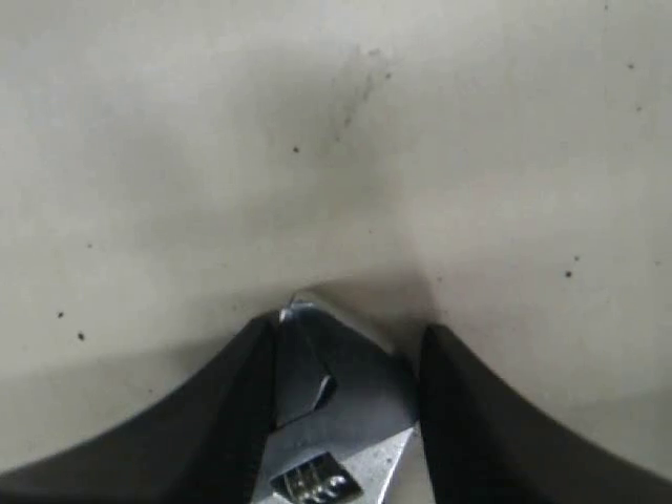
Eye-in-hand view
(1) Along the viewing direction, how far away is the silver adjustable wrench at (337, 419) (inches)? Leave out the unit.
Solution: 4.1
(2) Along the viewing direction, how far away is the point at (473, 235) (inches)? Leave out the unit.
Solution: 4.3
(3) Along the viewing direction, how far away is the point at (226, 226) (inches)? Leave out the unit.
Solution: 4.3
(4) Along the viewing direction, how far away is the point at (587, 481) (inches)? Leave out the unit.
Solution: 2.4
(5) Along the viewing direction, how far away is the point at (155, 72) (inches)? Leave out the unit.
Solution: 3.9
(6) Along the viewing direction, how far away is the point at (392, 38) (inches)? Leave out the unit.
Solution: 3.9
